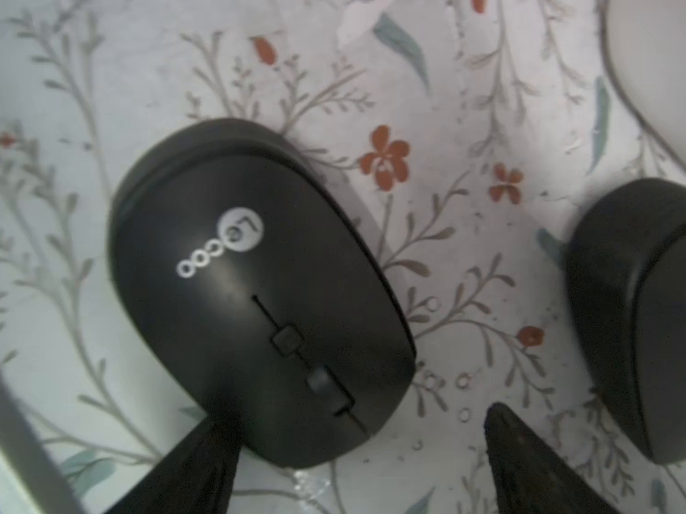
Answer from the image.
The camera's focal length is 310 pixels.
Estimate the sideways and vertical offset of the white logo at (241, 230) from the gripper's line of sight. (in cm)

2.8 cm to the left, 6.0 cm up

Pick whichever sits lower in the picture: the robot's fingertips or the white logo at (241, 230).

the robot's fingertips

